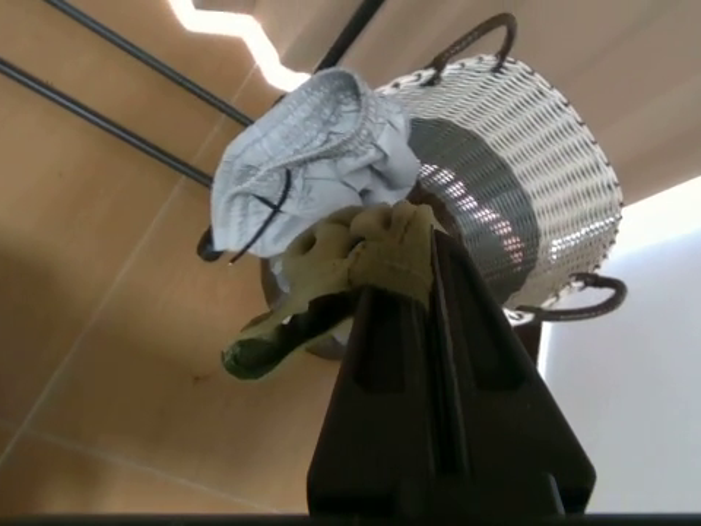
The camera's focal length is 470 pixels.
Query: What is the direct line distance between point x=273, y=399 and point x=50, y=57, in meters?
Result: roughly 0.613 meters
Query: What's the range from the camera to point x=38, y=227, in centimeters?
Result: roughly 66.7 centimeters
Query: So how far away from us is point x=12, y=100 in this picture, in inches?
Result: roughly 27.3 inches
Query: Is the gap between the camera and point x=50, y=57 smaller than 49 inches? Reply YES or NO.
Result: YES
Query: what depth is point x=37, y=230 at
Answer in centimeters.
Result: roughly 66.7 centimeters
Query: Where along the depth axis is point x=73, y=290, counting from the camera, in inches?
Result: roughly 26.3 inches
